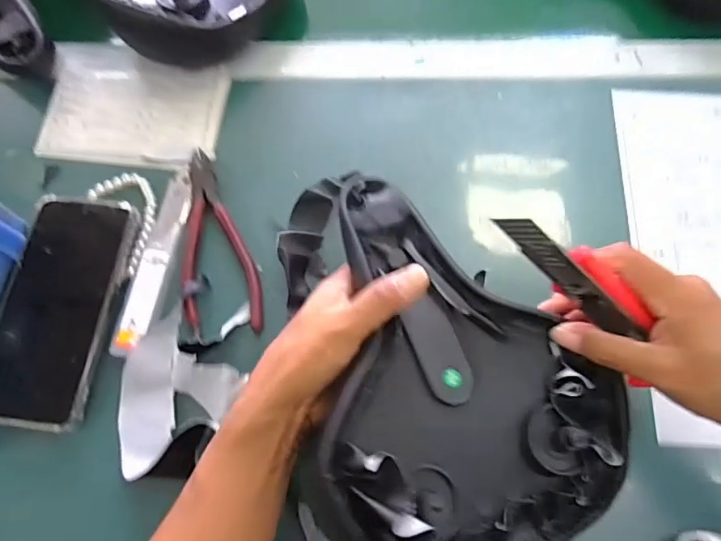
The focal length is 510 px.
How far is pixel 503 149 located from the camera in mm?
432

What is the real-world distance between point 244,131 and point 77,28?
267 mm

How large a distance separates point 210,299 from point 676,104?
0.43m

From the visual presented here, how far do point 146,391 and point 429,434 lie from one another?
0.20 m

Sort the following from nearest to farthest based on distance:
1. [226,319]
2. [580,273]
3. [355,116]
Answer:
[580,273] → [226,319] → [355,116]

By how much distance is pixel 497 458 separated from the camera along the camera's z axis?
30.0 centimetres

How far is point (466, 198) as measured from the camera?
413 mm

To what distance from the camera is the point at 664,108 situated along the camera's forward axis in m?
0.44

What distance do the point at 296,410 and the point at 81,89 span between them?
37.3 centimetres

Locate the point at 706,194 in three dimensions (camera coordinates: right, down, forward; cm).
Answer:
(28.6, -6.2, 41.4)

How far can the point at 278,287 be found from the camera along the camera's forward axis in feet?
1.28

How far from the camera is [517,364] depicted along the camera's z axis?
1.011 ft

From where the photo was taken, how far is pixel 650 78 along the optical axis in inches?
17.83

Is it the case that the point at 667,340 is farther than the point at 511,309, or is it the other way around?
the point at 511,309

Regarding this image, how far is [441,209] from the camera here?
41.1cm

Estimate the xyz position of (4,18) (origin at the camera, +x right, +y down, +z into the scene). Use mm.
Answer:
(-302, -214, 442)

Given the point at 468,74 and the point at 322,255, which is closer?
the point at 322,255

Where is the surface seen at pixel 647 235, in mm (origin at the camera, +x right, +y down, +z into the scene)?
(229, -28, 402)

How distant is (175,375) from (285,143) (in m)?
0.21

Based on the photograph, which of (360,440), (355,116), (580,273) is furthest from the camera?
(355,116)

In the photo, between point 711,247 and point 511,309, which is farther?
point 711,247

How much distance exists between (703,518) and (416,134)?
38.8 cm

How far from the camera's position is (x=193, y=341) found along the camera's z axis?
0.36 meters
